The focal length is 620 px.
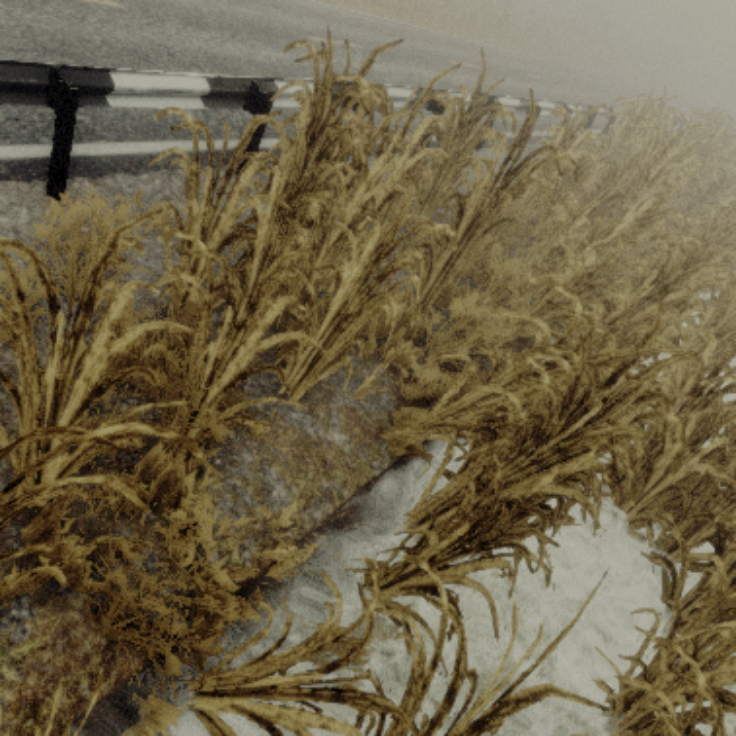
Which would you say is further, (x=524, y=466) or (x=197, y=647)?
(x=524, y=466)

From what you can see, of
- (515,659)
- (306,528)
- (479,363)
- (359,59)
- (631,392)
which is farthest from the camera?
(359,59)

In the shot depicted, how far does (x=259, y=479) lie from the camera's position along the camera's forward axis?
12.0ft

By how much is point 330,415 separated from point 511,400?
132 cm

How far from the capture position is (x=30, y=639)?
8.67 feet

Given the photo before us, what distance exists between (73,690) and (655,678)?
9.54ft

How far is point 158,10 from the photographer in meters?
9.00

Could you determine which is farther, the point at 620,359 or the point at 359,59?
the point at 359,59

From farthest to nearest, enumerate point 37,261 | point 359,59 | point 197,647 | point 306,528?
1. point 359,59
2. point 306,528
3. point 197,647
4. point 37,261

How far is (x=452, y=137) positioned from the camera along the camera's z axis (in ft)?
21.4

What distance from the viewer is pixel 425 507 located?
400cm

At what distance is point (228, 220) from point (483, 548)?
2.34m

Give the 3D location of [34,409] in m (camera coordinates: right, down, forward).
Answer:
(-1.34, 0.16, 2.58)

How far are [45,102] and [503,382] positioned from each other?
386 cm

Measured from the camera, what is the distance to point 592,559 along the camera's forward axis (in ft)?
16.1

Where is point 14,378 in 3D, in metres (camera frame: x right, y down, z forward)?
(-1.92, 0.04, 3.47)

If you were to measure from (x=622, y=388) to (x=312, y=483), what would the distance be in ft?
6.21

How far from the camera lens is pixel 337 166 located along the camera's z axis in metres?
3.75

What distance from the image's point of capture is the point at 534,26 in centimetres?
3261

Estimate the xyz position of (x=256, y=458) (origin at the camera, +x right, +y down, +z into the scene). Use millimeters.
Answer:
(-648, 514, 3719)

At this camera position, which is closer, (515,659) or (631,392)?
(631,392)

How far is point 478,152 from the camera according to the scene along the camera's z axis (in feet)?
35.7
